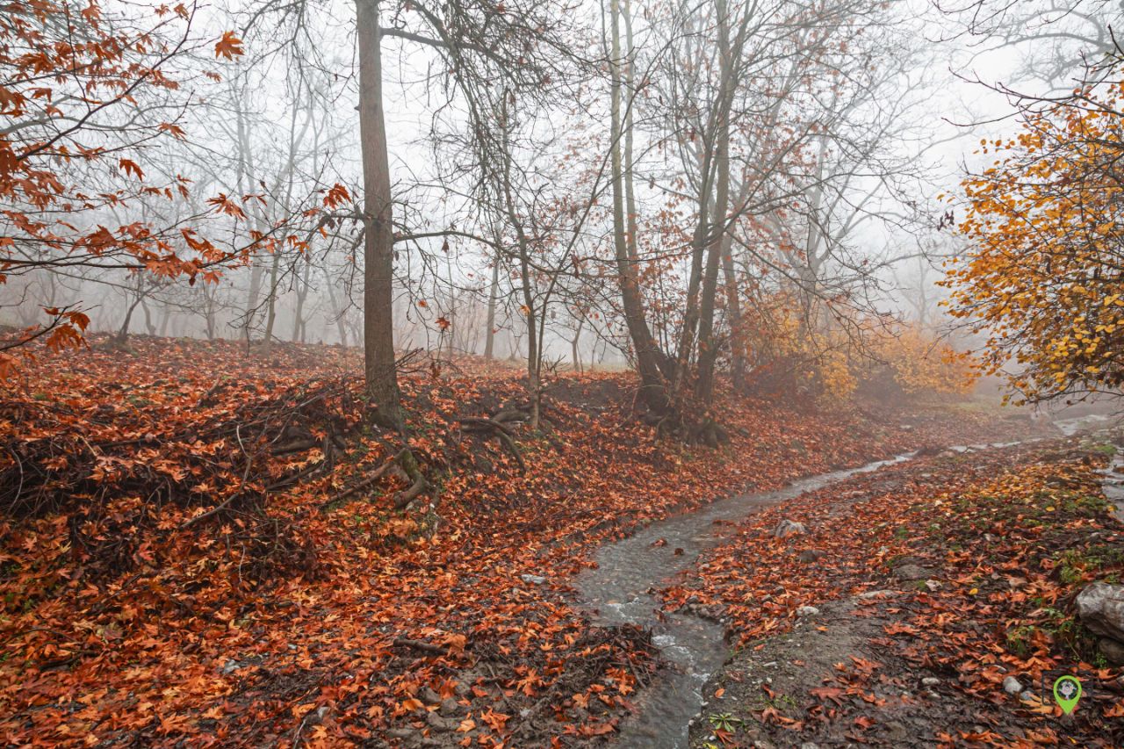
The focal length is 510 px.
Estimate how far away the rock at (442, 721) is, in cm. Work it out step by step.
Edges: (426, 716), (456, 728)
True size ≈ 22.0 cm
Apparent size = √((456 − 426)² + (728 − 716)²) = 32 px
Distance = focal length × true size / apparent size = 510 × 22.0 / 32 = 350.6 cm
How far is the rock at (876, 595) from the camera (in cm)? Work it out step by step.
Edges: (858, 596), (899, 592)
True size ≈ 38.4 cm
Apparent size = √((899 − 858)² + (596 − 592)²) = 41 px
Distance = focal length × true size / apparent size = 510 × 38.4 / 41 = 477.7 cm
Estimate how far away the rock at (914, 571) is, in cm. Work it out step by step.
Edges: (892, 573), (930, 571)
True size ≈ 37.7 cm
Apparent size = √((930 − 892)² + (573 − 571)²) = 38 px
Distance = focal length × true size / apparent size = 510 × 37.7 / 38 = 506.0 cm
